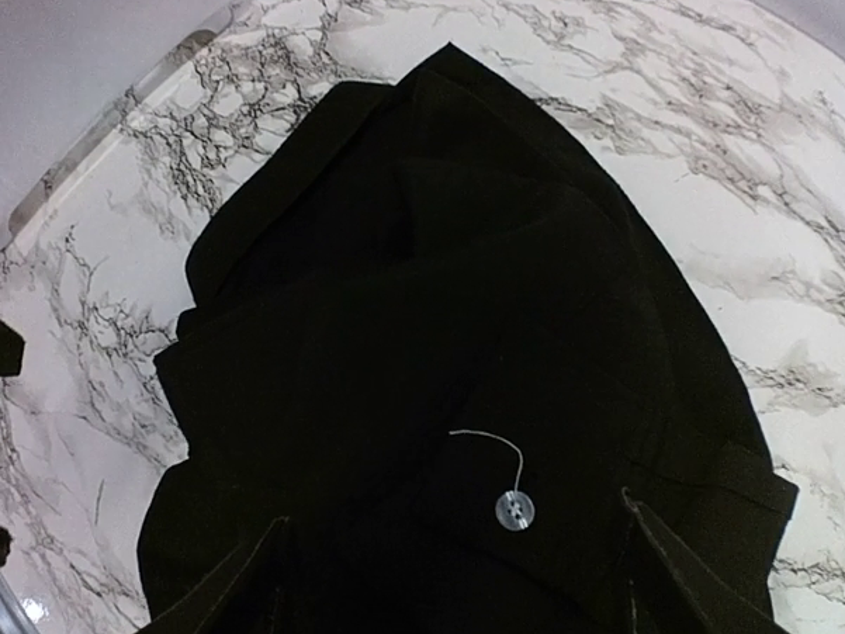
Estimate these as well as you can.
Estimate depth: the cloth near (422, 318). [cm] No need to be exact. Write numbers in words. fifteen centimetres
How far do the fingertips need to slide left or right to match up with the loose white button in cm? No need to be exact. Write numbers in words. right: two centimetres
